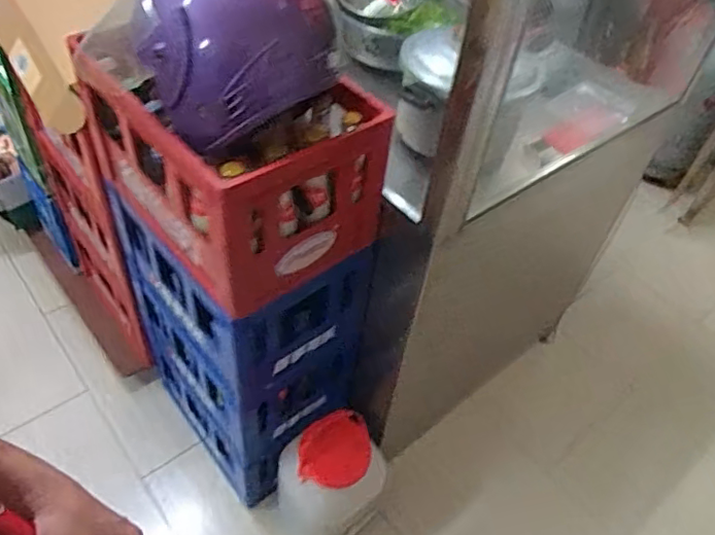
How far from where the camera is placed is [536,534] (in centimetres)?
146.5

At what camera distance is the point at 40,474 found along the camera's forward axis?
1.552 ft

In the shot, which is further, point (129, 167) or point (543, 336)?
point (543, 336)

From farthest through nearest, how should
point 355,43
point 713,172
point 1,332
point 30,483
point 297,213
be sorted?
1. point 713,172
2. point 1,332
3. point 355,43
4. point 297,213
5. point 30,483

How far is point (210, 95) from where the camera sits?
69.6cm

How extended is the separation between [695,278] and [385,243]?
1.66 meters

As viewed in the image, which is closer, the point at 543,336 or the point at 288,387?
the point at 288,387

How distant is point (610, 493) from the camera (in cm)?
153.3

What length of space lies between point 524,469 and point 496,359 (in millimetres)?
321

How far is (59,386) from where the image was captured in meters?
1.67

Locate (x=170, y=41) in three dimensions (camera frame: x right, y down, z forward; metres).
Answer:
(-0.218, -0.264, 0.689)

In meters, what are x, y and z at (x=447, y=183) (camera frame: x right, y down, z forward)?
(0.130, -0.121, 0.848)

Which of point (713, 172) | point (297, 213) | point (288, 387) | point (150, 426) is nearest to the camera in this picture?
point (297, 213)

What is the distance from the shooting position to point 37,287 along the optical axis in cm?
185.0

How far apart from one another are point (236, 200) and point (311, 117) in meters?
0.23

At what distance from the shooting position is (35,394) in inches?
65.68

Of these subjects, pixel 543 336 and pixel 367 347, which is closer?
pixel 367 347

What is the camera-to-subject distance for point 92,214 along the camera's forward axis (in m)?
1.36

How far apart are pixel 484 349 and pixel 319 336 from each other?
21.41 inches

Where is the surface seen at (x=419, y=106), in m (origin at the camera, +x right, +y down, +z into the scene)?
(0.110, -0.286, 1.046)

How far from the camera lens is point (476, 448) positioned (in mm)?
1614

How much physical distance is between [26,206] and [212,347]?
1174mm

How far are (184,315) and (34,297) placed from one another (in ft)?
3.34
